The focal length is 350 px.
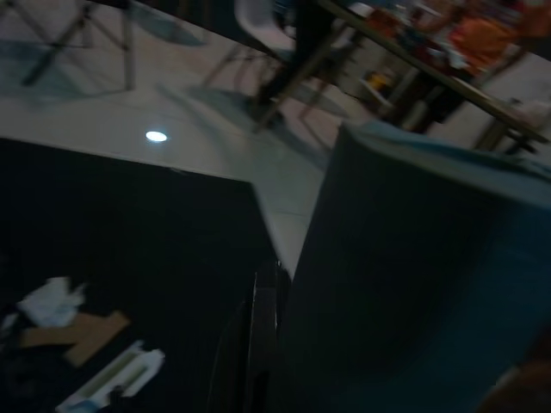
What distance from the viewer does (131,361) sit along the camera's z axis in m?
0.746

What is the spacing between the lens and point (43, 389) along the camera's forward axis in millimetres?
645

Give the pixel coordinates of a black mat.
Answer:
(121, 232)

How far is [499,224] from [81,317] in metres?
0.870

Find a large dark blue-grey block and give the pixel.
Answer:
(422, 284)

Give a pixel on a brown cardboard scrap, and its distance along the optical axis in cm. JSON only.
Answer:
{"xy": [77, 334], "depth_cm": 73.7}

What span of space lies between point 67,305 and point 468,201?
0.881m

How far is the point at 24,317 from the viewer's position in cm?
71.5

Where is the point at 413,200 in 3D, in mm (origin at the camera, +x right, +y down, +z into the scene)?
(43, -2, 109)

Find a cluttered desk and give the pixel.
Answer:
(413, 52)

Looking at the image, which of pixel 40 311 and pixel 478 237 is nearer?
pixel 478 237

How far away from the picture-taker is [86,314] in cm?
77.6

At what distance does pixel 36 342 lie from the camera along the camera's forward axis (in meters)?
0.693

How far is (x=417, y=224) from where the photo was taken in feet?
0.350

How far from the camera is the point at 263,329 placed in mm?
74

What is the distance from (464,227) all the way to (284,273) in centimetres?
5.2

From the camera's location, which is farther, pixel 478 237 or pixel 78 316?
pixel 78 316

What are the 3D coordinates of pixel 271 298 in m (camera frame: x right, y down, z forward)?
(-0.001, 0.022, 0.082)

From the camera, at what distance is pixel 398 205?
114 millimetres

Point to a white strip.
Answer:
(116, 379)
